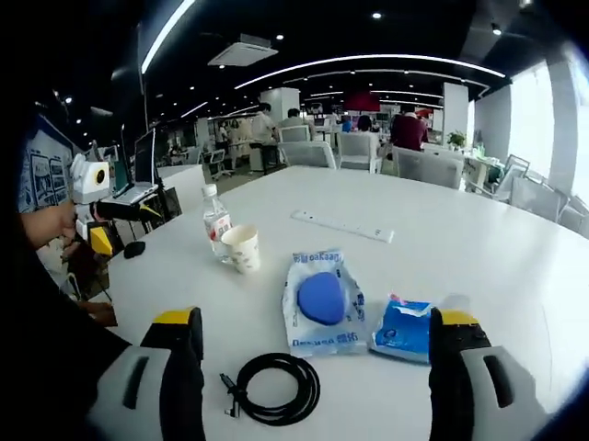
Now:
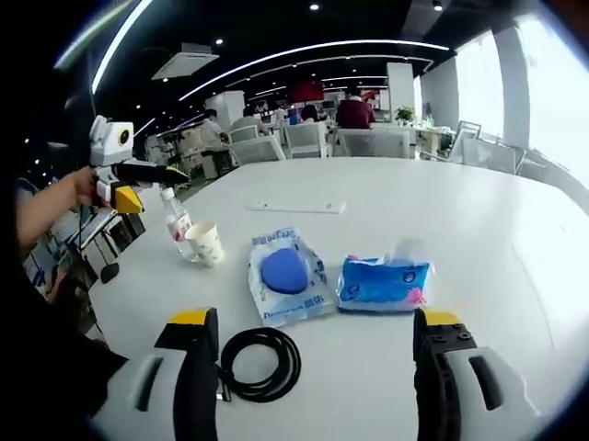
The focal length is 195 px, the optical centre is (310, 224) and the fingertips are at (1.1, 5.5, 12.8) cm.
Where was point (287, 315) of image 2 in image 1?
[316, 347]
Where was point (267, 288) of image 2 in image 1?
[300, 313]
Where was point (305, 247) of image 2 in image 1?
[347, 275]
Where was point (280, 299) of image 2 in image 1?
[312, 327]
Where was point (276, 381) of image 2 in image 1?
[291, 409]
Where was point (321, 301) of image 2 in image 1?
[355, 340]
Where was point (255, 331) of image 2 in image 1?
[277, 355]
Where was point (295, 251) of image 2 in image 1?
[337, 277]
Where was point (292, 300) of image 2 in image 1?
[324, 332]
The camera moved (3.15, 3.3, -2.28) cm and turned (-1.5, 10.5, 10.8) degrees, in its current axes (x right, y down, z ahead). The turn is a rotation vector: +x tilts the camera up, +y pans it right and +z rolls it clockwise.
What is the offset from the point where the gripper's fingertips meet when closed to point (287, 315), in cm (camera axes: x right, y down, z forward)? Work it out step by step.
Same point in image 1: (316, 347)
Lens distortion: too large to triangulate
Depth ≈ 25.5 cm
Right of the camera ≈ -3.4 cm
Down from the camera ≈ 13.0 cm
Offset = (right, down, depth) − fingertips = (-3.4, 13.0, 25.5) − (1.1, 5.5, 12.8) = (-4.5, 7.5, 12.7) cm
Between the fingers? no
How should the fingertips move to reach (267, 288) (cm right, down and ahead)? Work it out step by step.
Same point in image 1: (300, 313)
Lens distortion: too large to triangulate
Depth ≈ 31.3 cm
Right of the camera ≈ -7.4 cm
Down from the camera ≈ 10.8 cm
Offset = (right, down, depth) − fingertips = (-7.4, 10.8, 31.3) − (1.1, 5.5, 12.8) = (-8.5, 5.3, 18.5) cm
Between the fingers? no
